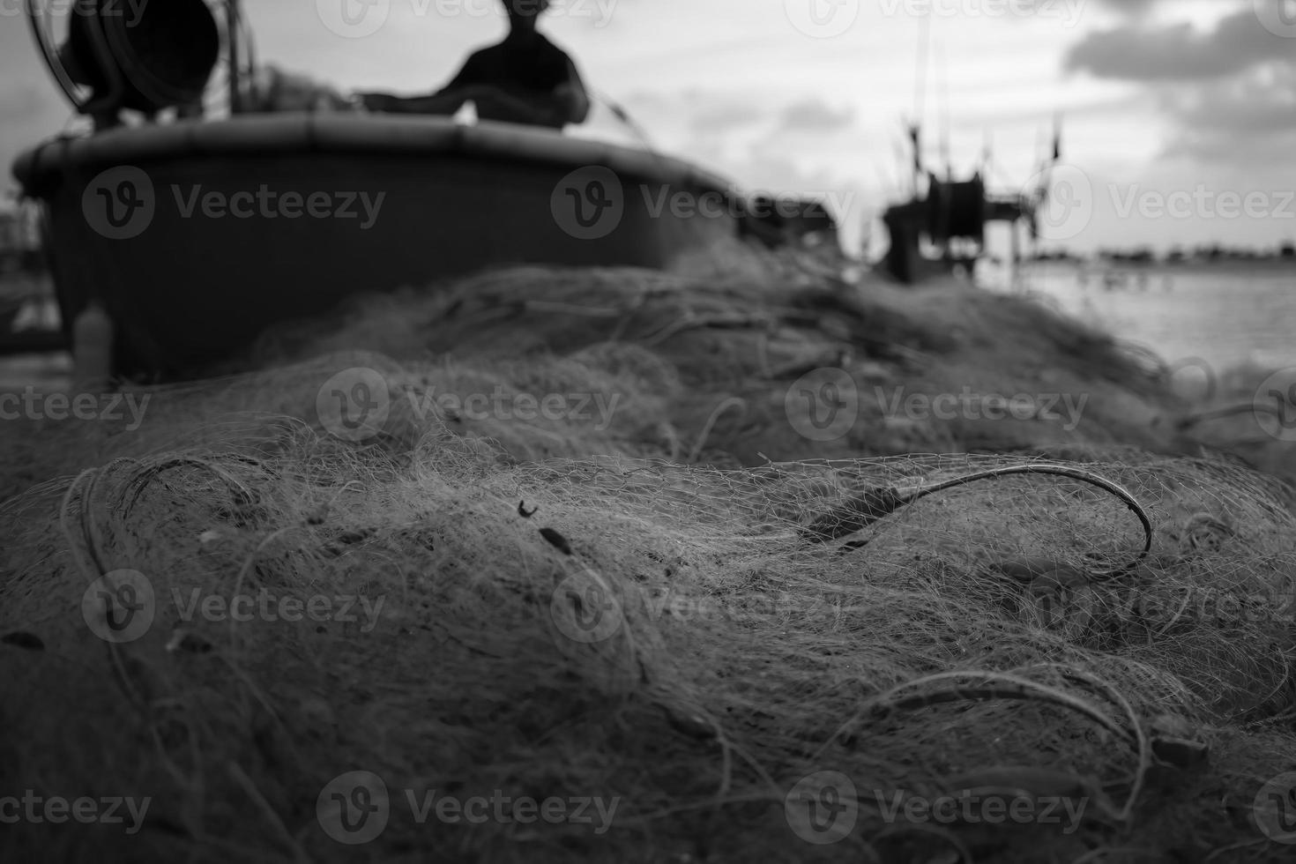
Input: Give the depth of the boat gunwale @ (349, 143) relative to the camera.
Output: Maybe 16.2ft.
